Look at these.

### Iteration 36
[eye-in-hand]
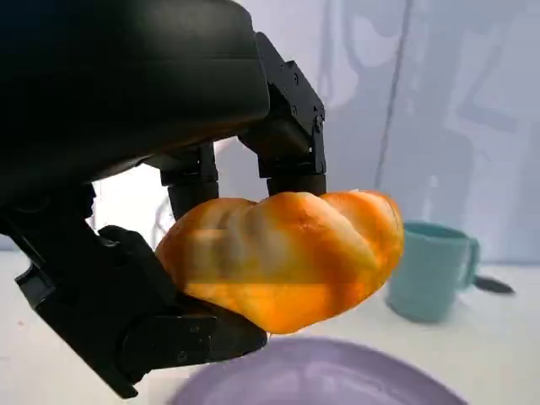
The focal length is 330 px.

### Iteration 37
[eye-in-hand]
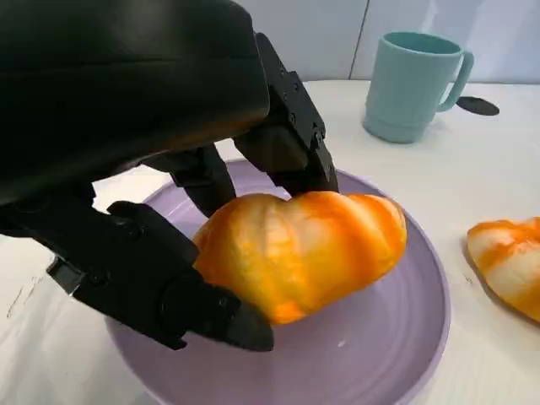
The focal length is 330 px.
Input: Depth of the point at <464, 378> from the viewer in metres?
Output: 0.173
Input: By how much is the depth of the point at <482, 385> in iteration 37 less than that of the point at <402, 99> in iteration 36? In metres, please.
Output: 0.264
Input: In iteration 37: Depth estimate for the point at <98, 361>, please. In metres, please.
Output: 0.169
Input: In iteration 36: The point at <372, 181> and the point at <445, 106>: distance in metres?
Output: 0.137
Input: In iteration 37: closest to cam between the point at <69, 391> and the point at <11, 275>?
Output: point at <69, 391>
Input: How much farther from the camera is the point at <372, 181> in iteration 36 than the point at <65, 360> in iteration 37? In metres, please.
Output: 0.303
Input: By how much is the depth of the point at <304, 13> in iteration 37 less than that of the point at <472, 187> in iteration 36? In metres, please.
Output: 0.084
